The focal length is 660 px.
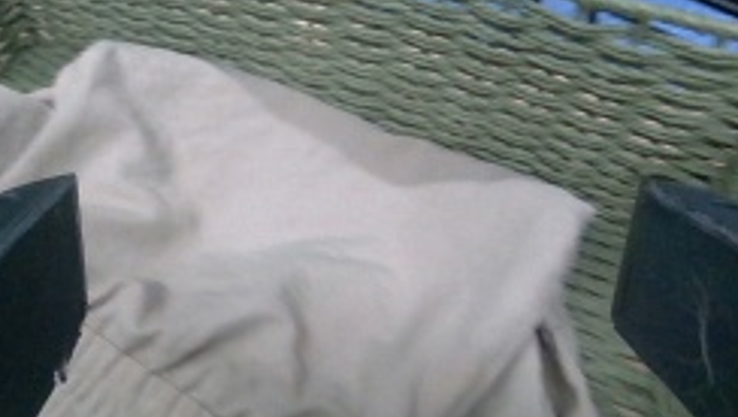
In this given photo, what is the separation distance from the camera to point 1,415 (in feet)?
0.224

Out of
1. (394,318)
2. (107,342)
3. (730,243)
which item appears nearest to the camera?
(730,243)

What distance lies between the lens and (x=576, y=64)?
0.275 m

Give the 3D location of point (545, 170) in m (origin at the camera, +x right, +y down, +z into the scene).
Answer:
(0.081, -0.018, 0.318)

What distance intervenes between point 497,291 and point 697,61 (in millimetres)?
113

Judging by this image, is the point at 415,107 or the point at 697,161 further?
the point at 415,107

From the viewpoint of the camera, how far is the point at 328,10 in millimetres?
294

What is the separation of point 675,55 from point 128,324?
22.5 centimetres

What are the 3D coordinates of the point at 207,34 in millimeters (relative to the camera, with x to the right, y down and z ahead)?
(-84, -90, 331)

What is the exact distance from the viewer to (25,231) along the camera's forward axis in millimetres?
72

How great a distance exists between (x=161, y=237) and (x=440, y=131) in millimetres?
141

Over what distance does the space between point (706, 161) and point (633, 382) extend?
0.094m

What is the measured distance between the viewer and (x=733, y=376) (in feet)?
0.265

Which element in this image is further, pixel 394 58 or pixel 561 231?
pixel 394 58

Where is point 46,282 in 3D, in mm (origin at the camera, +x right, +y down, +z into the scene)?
(-40, 9, 77)

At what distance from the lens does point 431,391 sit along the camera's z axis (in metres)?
0.225

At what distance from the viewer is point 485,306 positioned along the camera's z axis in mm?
244

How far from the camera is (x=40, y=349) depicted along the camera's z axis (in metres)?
0.076

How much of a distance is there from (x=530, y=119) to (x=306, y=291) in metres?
0.125

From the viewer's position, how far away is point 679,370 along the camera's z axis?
8.8cm

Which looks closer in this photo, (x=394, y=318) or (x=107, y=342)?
(x=107, y=342)

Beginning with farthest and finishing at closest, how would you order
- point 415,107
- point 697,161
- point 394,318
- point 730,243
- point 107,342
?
point 415,107 > point 697,161 > point 394,318 > point 107,342 > point 730,243

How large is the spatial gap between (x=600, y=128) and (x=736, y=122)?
0.048 m
